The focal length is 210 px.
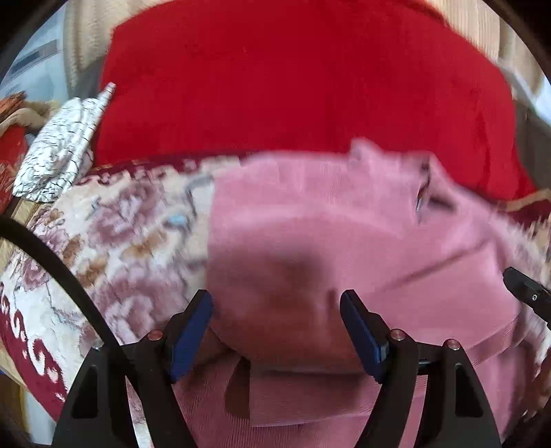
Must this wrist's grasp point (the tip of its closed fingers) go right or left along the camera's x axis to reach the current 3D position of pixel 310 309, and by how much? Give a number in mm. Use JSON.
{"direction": "right", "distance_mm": 22}

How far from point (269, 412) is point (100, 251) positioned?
23.5cm

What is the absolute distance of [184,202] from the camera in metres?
0.221

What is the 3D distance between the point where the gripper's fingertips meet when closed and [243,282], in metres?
0.022

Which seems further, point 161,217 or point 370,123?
point 370,123

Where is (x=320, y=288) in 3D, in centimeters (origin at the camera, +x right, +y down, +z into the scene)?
(3.0, 3.3, 13.4)

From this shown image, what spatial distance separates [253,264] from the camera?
145 mm

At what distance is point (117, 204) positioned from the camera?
0.789 feet

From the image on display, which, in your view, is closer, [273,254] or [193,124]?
[273,254]

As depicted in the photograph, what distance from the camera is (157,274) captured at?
160 millimetres

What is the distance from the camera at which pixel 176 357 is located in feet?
0.209

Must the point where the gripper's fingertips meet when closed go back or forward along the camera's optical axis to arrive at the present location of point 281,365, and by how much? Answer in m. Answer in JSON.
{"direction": "back", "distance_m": 0.022}

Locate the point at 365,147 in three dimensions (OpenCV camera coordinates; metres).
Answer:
(0.132, -0.129, 0.266)

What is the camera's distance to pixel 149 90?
32.8cm

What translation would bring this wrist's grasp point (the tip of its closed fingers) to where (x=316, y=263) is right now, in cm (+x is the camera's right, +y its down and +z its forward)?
(2.9, -1.7, 1.4)

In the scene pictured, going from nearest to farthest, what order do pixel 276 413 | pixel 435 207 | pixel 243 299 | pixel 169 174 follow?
1. pixel 276 413
2. pixel 243 299
3. pixel 435 207
4. pixel 169 174

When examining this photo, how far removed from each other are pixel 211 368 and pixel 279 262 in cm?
8.5

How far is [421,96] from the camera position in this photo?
28.4cm

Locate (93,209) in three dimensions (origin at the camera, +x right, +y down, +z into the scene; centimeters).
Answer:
(-28.3, -4.4, 23.9)

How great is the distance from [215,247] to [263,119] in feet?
0.930

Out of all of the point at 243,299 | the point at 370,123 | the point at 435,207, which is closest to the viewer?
the point at 243,299

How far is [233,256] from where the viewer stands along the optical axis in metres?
0.150

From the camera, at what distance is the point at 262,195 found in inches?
7.61

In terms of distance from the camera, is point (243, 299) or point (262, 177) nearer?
point (243, 299)

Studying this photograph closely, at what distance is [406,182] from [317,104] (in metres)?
0.214

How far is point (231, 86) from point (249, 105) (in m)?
0.059

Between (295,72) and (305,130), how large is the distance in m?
0.126
